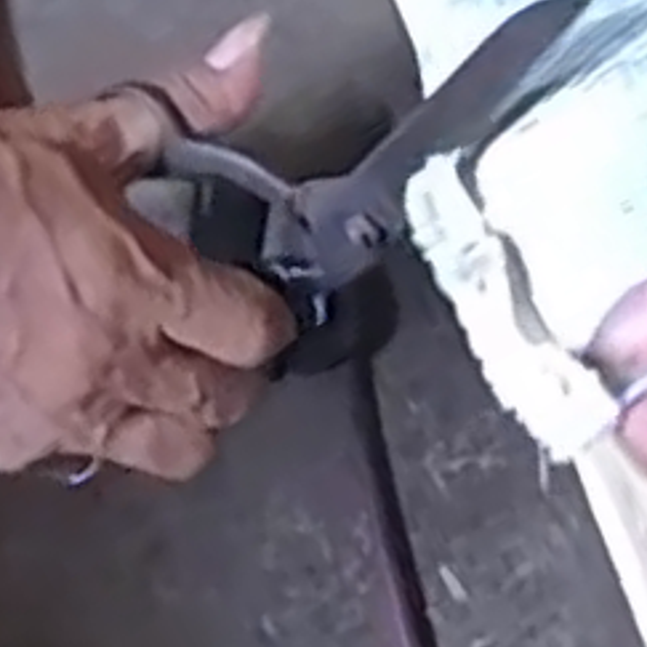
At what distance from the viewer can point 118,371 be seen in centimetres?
40.1

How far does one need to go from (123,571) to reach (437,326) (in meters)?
0.254

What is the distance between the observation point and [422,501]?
0.947 m

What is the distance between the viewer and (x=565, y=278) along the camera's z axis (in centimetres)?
31.8

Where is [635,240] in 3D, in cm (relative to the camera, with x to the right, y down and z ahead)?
(6.3, -1.7, 31.2)

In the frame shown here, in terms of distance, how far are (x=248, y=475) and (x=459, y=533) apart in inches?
5.28

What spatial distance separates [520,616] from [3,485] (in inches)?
12.78

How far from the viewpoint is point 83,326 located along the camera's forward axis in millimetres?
392

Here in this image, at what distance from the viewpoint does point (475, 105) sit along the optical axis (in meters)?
0.345

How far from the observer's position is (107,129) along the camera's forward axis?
42.0 centimetres

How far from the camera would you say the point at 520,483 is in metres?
0.949

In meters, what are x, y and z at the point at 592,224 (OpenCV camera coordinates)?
(0.056, -0.020, 0.320)

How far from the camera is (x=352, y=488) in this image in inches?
37.33

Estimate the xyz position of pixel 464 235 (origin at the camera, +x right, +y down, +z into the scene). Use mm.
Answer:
(31, -20, 345)

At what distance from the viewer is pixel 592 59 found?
1.126 ft

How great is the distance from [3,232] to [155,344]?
4.8 centimetres
